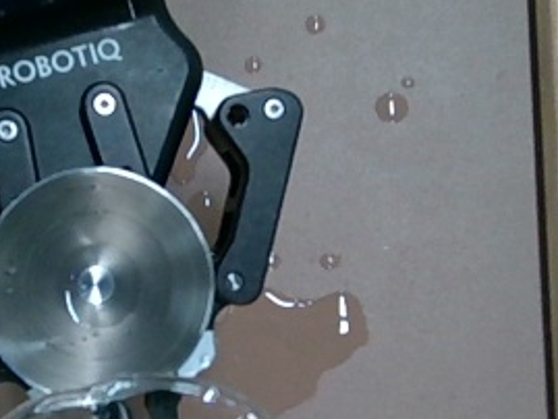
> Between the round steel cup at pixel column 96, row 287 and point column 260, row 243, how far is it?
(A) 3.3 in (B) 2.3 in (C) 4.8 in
B
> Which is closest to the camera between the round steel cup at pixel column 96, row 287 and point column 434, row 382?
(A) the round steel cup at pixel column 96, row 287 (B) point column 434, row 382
A
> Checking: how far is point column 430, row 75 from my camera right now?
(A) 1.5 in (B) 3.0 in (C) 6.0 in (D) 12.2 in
D
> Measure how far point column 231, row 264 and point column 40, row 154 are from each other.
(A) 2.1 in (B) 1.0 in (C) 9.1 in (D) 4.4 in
A
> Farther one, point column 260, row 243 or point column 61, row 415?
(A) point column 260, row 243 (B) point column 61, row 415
A
